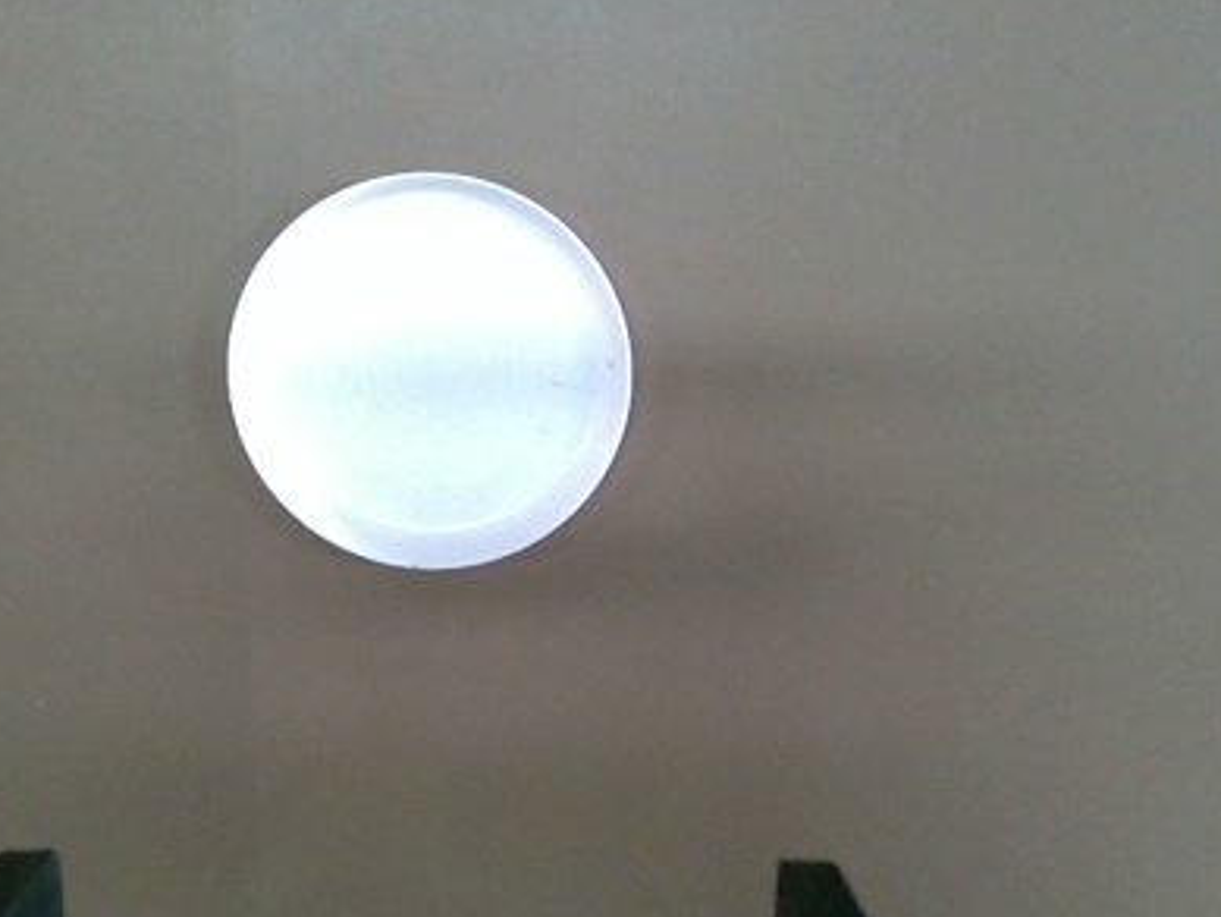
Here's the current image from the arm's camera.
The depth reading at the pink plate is 57.1cm.
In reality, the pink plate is 18.6cm wide.
